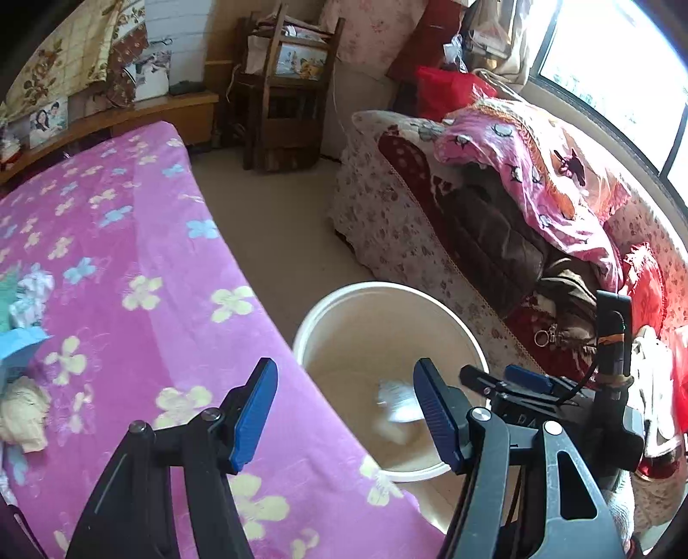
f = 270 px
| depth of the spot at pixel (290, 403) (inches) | 6.3 |
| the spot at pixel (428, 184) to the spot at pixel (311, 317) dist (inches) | 17.8 |
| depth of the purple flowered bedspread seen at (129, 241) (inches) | 7.9 |
